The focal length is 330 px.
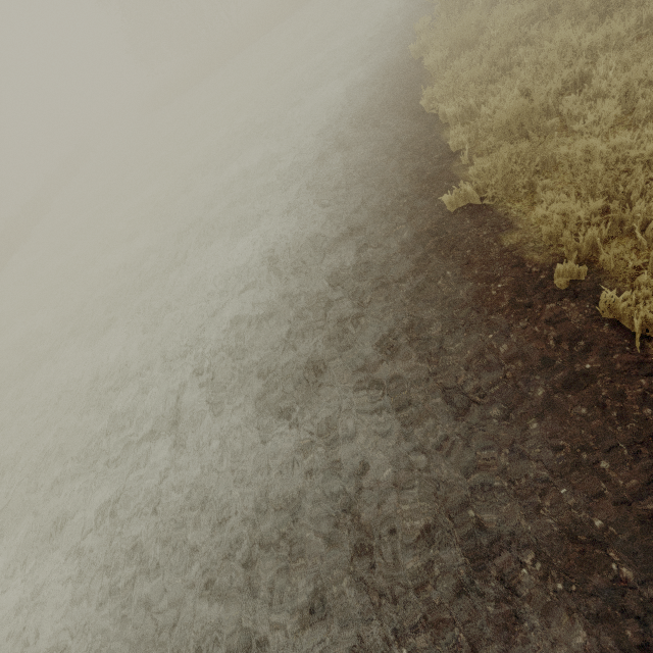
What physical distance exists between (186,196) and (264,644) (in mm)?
13131

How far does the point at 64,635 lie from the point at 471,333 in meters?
6.41

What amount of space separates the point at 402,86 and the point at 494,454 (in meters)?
8.75

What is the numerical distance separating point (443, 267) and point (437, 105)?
4486 millimetres

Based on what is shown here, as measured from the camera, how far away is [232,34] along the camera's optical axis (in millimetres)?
32031

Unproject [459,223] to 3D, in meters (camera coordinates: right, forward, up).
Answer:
(1.90, 4.67, 1.47)

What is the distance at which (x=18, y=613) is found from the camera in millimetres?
4824

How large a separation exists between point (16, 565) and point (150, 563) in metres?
3.31

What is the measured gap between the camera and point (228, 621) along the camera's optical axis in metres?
3.34

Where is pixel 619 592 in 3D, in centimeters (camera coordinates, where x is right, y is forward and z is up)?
(197, 220, -179)

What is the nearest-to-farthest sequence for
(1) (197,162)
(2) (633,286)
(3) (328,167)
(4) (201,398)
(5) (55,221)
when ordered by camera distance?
(2) (633,286), (4) (201,398), (3) (328,167), (1) (197,162), (5) (55,221)

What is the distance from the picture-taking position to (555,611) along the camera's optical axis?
229cm

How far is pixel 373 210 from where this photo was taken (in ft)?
19.3

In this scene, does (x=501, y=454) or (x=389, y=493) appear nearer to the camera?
(x=501, y=454)

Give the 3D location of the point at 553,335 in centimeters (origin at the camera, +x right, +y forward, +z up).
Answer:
(226, 325, -9)

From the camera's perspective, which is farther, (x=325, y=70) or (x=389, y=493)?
(x=325, y=70)

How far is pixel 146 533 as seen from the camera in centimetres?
448

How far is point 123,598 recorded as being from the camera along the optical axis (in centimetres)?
409

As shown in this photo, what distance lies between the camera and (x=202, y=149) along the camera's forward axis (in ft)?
50.4

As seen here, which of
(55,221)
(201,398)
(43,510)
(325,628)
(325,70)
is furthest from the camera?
(55,221)

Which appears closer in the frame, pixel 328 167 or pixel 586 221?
pixel 586 221

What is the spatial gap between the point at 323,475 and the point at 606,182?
176 inches

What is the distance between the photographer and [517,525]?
2.63 metres
